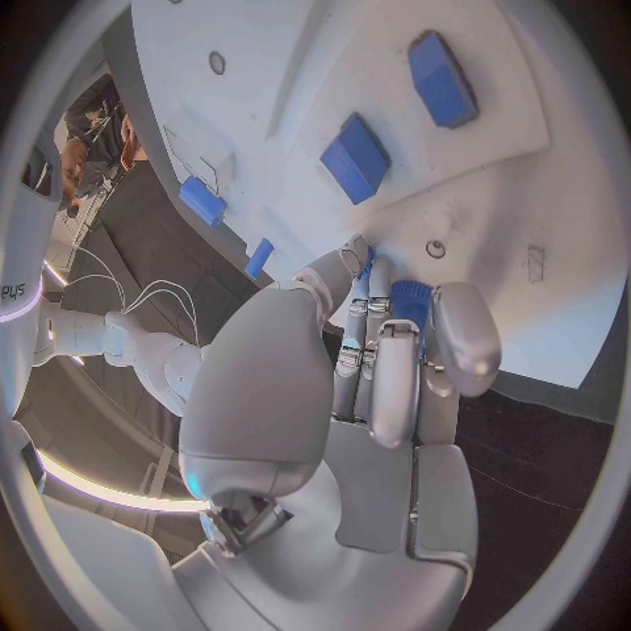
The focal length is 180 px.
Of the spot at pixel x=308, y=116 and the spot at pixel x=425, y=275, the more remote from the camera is the spot at pixel x=425, y=275.
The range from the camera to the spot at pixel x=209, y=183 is 13.3cm.
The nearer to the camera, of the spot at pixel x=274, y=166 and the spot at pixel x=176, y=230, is the spot at pixel x=274, y=166.
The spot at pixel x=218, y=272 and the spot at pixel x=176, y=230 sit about 41.7cm from each other.
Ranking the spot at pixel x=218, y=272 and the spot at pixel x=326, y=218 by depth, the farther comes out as the spot at pixel x=218, y=272.
